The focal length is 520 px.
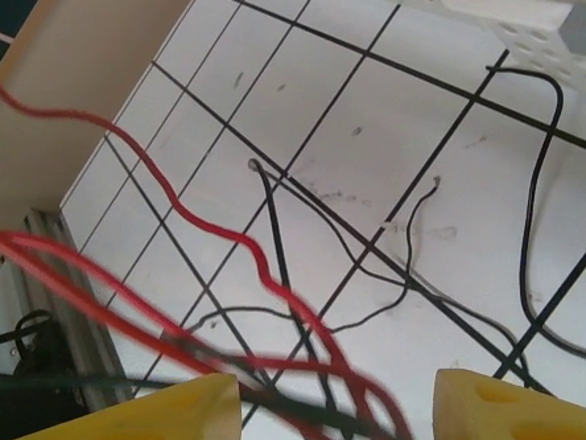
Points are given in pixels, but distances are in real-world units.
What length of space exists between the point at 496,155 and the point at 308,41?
201mm

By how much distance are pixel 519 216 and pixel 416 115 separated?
0.094 meters

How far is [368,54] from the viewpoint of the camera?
349 mm

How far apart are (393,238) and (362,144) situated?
7.2 centimetres

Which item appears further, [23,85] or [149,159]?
[23,85]

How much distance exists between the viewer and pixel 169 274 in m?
0.419

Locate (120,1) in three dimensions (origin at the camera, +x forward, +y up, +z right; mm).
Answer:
(614, 255, -201)

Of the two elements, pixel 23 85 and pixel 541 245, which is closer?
pixel 541 245

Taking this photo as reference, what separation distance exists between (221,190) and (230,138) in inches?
1.87

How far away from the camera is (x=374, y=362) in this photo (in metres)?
0.267

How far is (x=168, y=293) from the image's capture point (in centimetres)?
41.1

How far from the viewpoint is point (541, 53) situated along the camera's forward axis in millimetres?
219

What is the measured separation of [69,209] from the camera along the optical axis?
1.964 ft

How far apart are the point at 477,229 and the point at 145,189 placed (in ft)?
1.099

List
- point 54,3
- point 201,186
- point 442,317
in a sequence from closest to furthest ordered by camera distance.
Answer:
1. point 442,317
2. point 201,186
3. point 54,3

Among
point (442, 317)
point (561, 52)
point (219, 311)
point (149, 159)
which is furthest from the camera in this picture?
point (149, 159)

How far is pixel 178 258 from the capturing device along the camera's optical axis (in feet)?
1.371

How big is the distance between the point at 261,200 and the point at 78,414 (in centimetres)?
23.2

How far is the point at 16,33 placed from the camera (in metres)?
0.581

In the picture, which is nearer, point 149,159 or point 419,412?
point 419,412

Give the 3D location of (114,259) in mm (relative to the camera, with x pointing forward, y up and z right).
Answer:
(488, -36, -163)

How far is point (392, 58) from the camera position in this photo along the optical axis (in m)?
0.333

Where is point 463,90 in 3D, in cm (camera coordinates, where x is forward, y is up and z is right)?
(28.6, 7.3, 9.6)
